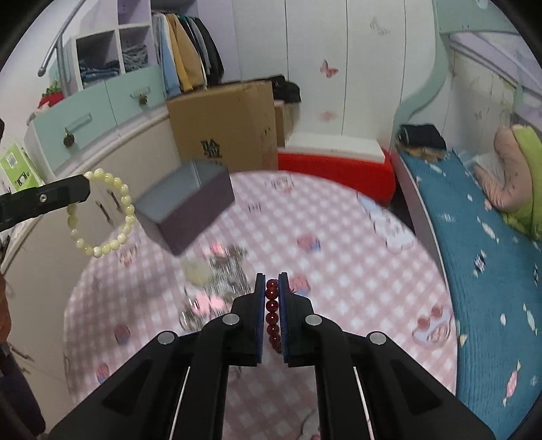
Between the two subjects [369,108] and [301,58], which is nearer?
[301,58]

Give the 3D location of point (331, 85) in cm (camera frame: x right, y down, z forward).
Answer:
(40.0, -95.6, 114.0)

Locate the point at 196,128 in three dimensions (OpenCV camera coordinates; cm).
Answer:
(-34.9, -45.8, 85.0)

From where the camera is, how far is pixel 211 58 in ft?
3.216

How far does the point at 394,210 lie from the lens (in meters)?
1.304

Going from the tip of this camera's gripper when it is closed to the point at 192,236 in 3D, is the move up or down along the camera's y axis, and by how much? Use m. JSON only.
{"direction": "up", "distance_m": 0.022}

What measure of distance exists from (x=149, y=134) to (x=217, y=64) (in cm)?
73.0

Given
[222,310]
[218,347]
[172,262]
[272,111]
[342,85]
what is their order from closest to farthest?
[218,347] → [222,310] → [172,262] → [272,111] → [342,85]

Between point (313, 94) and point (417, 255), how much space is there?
54.12 inches

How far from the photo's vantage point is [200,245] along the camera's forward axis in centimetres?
28.7

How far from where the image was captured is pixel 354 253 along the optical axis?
256 mm

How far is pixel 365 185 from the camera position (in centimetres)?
123.0

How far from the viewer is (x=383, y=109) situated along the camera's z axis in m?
1.142

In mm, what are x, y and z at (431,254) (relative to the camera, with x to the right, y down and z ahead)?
(623, 110, 644)

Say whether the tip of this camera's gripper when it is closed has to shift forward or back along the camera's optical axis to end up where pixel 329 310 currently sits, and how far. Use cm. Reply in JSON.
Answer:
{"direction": "forward", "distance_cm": 7.7}

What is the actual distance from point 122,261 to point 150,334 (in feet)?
0.481

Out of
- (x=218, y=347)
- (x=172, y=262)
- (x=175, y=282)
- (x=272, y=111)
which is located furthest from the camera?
(x=272, y=111)

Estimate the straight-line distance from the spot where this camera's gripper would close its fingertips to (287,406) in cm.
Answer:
12.7

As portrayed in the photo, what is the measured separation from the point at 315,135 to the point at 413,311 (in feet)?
4.666

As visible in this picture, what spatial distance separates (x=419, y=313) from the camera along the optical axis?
18.2cm

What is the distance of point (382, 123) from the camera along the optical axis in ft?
3.974

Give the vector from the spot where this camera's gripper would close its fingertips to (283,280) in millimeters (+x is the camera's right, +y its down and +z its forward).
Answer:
(5, -6, -14)

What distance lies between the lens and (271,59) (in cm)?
109.0

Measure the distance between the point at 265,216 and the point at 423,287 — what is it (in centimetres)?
24.9

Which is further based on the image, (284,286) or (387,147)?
(387,147)

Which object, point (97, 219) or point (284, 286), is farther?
point (97, 219)

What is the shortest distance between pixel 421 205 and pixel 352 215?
739 mm
